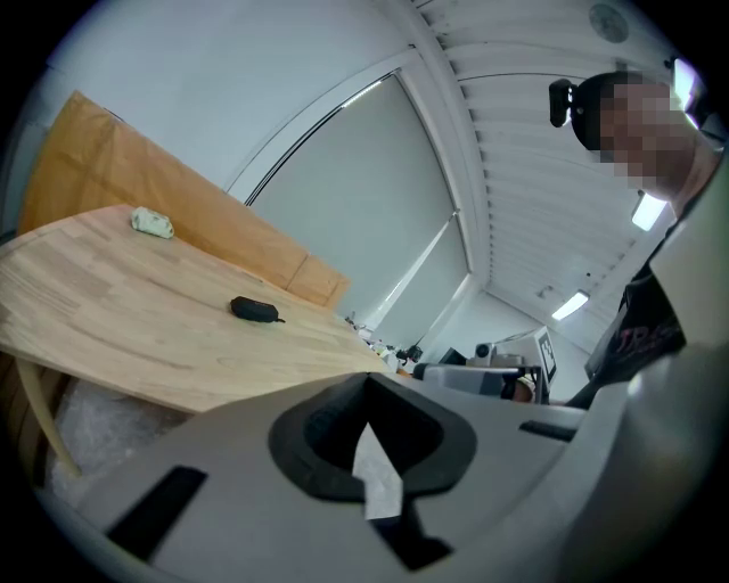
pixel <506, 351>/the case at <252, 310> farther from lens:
the case at <252, 310>
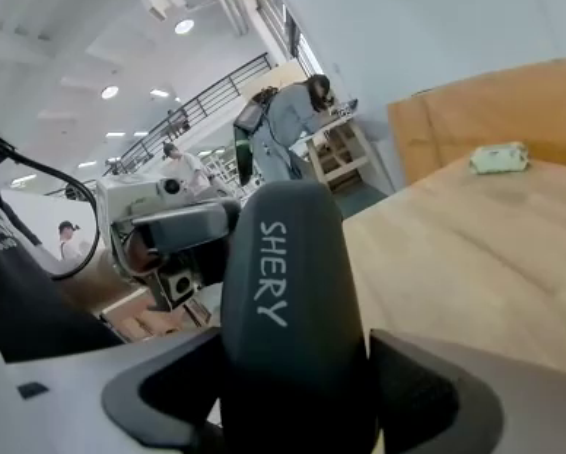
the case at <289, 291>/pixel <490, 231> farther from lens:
pixel <490, 231>
